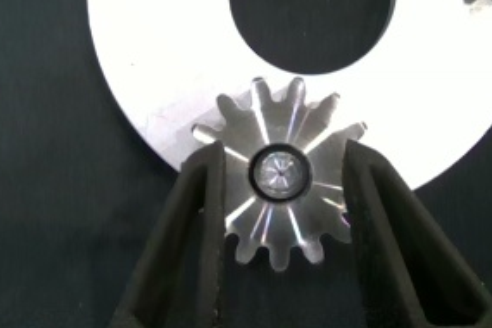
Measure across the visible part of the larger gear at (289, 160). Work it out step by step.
Physical span: about 4.6 cm
Opposite edges: (262, 81), (322, 256)
Apparent span = sqrt((322 - 262)^2 + (256 - 81)^2) = 185 px
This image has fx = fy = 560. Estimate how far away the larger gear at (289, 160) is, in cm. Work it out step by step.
Distance from the camera = focal length * physical span / apparent span = 560 * 4.6 / 185 = 13.9 cm
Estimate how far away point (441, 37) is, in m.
0.17
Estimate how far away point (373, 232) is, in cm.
9.7
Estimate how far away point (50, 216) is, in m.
0.18
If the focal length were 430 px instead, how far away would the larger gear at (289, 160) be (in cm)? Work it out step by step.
Distance from the camera = focal length * physical span / apparent span = 430 * 4.6 / 185 = 10.7 cm
